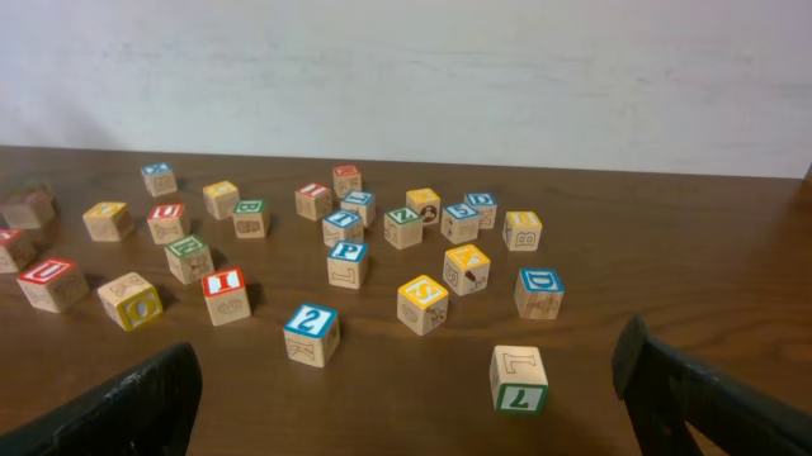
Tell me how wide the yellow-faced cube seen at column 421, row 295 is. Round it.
4 centimeters
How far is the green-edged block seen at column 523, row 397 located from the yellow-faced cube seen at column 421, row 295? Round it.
10 centimeters
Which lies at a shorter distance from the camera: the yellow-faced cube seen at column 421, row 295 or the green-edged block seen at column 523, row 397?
the green-edged block
